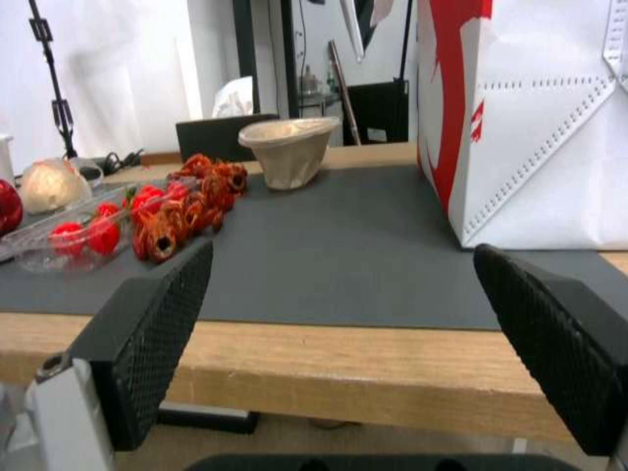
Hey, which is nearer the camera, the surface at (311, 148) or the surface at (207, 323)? The surface at (207, 323).
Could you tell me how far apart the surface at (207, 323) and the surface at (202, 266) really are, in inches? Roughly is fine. 4 inches.
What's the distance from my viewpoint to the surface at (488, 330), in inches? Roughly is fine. 7 inches.
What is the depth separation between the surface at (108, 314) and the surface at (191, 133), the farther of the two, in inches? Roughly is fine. 26 inches.
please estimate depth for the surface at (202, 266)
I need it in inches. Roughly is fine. 4 inches.
